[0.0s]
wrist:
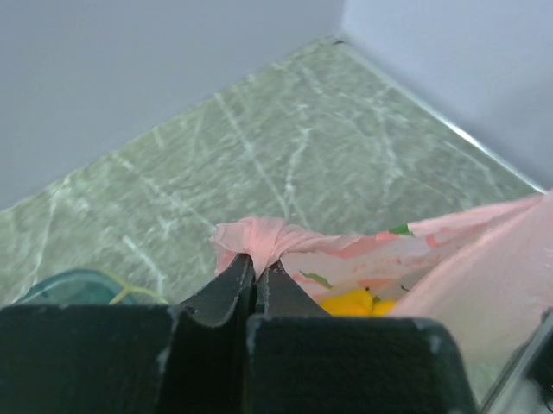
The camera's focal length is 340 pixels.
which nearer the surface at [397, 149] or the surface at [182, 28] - the surface at [182, 28]
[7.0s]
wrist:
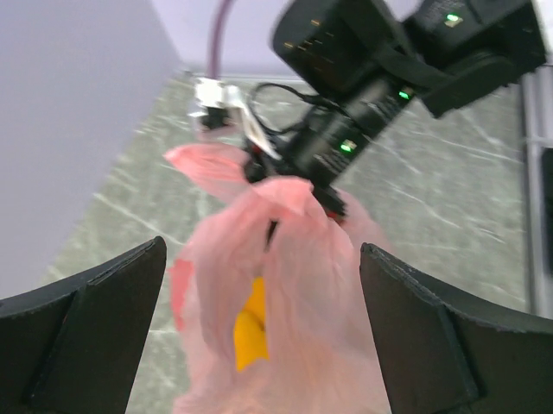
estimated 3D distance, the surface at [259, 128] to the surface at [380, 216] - 11.9 inches
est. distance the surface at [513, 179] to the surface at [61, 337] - 22.8 inches
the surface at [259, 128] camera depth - 10.3 inches
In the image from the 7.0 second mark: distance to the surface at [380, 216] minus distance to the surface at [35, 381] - 17.0 inches
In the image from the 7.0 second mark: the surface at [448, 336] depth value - 2.9 inches
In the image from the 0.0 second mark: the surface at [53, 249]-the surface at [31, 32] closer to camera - the surface at [31, 32]
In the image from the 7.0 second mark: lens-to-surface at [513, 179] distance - 19.3 inches
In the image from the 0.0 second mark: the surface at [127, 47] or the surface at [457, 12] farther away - the surface at [457, 12]
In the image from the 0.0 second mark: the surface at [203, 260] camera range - 21.1 inches
